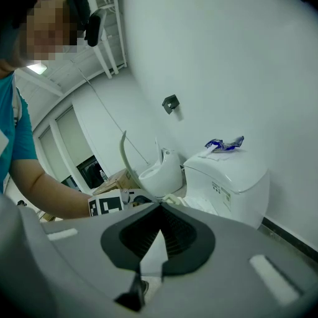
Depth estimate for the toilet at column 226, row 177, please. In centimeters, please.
22.2 centimeters
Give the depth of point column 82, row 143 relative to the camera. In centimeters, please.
185.8 centimeters
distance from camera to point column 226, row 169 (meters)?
0.236 meters
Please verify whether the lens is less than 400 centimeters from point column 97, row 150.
yes
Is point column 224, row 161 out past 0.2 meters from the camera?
yes
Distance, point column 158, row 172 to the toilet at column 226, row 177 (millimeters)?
1022 millimeters
